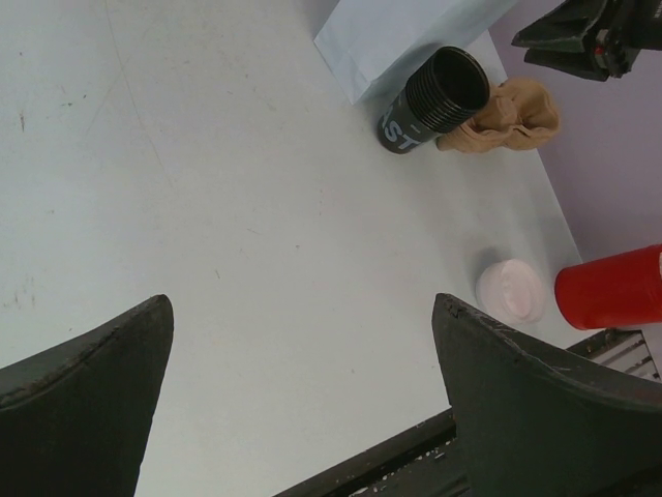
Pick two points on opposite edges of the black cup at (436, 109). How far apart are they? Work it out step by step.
Real span ≈ 8.1 cm
Edges: (408, 81), (454, 127)
Span in the image = sqrt((454 - 408)^2 + (127 - 81)^2) = 65 px
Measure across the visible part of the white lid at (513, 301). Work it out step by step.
Real span ≈ 9.1 cm
Edges: (501, 262), (521, 323)
Span in the image = sqrt((521 - 501)^2 + (323 - 262)^2) = 64 px
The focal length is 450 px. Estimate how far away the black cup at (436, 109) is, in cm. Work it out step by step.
Depth = focal length * real span / span in the image = 450 * 8.1 / 65 = 56.1 cm
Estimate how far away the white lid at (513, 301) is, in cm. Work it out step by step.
Depth = focal length * real span / span in the image = 450 * 9.1 / 64 = 64.0 cm
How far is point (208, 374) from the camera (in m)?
0.457
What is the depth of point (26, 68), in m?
0.464
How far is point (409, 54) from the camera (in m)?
0.547
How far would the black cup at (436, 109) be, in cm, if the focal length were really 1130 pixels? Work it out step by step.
Depth = focal length * real span / span in the image = 1130 * 8.1 / 65 = 140.8 cm
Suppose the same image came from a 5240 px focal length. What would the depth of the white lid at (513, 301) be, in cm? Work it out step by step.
Depth = focal length * real span / span in the image = 5240 * 9.1 / 64 = 745.1 cm
